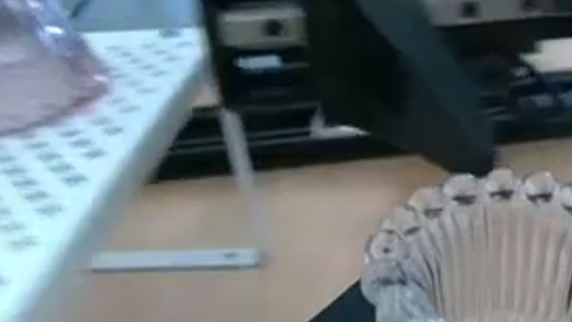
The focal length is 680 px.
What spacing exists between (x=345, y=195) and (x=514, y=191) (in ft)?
1.135

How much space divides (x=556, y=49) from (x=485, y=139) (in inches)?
18.24

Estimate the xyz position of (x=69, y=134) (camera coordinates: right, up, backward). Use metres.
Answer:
(-0.073, 0.009, -0.257)

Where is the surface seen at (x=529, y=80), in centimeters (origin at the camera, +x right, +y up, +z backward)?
(18.4, 6.2, -49.2)

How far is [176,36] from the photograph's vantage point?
0.334 meters

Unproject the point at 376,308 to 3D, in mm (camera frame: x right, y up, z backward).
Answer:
(11, -18, -82)

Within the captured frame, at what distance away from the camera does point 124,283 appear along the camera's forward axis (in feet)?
1.323

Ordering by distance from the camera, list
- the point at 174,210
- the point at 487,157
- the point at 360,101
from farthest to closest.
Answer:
1. the point at 174,210
2. the point at 360,101
3. the point at 487,157

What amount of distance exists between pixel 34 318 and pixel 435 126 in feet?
0.360

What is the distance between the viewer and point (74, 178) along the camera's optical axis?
9.03 inches

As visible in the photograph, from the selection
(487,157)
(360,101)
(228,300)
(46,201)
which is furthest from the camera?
(228,300)

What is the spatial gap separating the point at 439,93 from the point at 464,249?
6.3 cm

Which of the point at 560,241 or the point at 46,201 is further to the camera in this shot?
the point at 46,201

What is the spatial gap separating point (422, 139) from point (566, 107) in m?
0.325

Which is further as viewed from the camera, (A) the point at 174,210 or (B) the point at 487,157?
(A) the point at 174,210

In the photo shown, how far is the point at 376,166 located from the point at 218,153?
110mm

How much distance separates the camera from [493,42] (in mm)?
217

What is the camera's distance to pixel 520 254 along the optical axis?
0.095 metres

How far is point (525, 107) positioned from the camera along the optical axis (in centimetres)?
45.7

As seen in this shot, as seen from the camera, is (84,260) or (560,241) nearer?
(560,241)

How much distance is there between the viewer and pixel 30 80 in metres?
0.269

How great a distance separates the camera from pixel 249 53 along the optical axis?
212 millimetres

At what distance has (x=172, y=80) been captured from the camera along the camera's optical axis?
0.289 meters
